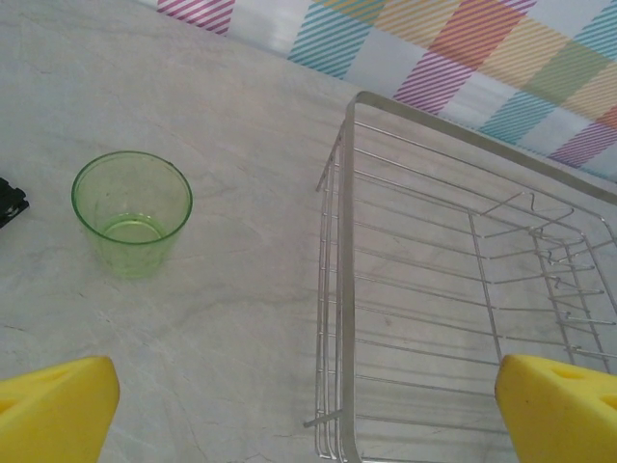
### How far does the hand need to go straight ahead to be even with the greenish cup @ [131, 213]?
22.5 centimeters

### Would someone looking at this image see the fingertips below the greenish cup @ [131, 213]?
yes

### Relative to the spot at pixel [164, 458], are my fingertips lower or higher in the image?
higher

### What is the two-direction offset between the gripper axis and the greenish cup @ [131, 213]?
14.5 centimeters to the left, 5.3 centimeters down

